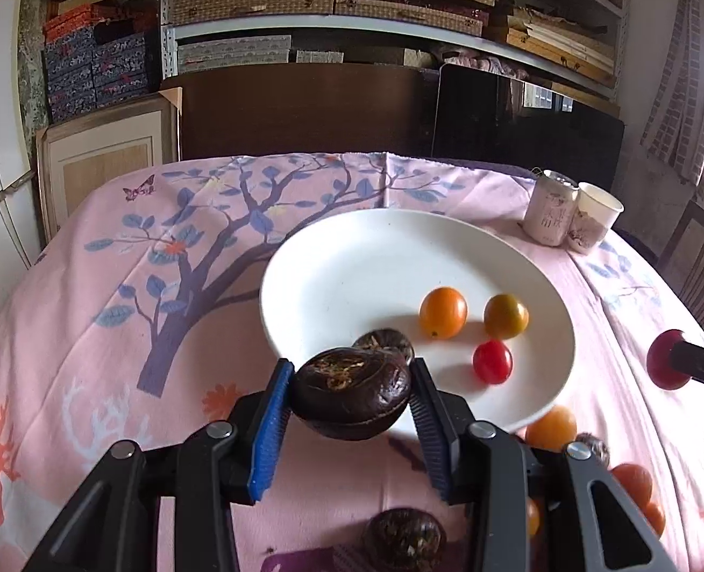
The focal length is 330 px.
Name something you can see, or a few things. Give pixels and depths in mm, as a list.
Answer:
- red tomato [492,360]: 206 mm
- dark wrinkled fruit [352,393]: 98 mm
- white plate [355,255]: 313 mm

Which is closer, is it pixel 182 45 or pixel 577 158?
pixel 182 45

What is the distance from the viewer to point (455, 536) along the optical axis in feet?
0.463

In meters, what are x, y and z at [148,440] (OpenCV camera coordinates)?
(-0.131, 0.100, 0.167)

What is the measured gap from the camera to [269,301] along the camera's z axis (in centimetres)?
22.6

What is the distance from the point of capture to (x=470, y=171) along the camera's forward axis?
0.543 meters

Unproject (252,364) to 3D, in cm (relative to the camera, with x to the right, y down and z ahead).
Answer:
(-7.0, 5.6, 22.3)

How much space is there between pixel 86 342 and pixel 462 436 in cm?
28.3

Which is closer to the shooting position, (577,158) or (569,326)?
(569,326)

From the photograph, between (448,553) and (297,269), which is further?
(297,269)

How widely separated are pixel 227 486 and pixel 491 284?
0.981ft

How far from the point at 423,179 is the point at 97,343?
1.563ft

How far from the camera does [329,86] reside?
3.076 ft

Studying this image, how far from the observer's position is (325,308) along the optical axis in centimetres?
26.3

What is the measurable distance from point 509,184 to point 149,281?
56.4 cm

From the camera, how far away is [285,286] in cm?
25.4

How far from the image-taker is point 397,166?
518mm

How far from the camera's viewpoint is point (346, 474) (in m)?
0.171
